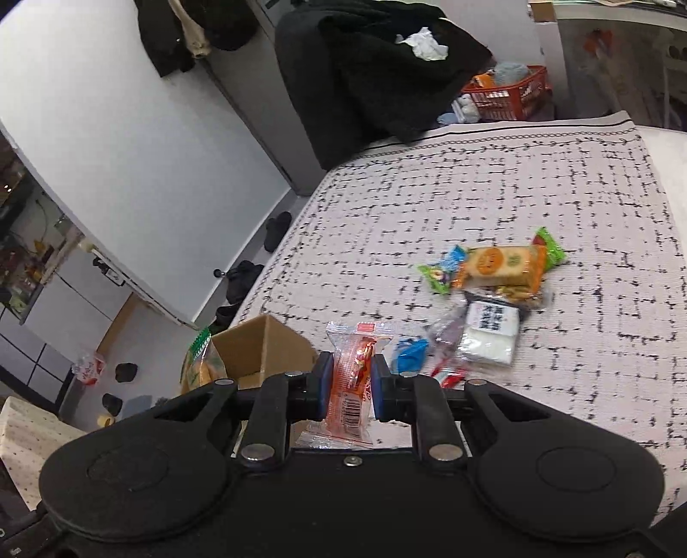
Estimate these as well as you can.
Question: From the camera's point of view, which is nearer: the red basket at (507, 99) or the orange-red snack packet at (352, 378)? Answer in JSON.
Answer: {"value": "orange-red snack packet"}

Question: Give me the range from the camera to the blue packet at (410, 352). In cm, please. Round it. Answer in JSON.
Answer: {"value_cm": 31}

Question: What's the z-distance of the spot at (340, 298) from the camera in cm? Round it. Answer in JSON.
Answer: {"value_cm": 44}

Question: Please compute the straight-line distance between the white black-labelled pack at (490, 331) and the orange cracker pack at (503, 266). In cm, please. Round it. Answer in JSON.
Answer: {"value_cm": 7}

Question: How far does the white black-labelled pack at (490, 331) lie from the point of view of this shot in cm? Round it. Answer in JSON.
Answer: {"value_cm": 27}

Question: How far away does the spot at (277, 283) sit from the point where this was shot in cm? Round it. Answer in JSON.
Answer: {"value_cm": 53}

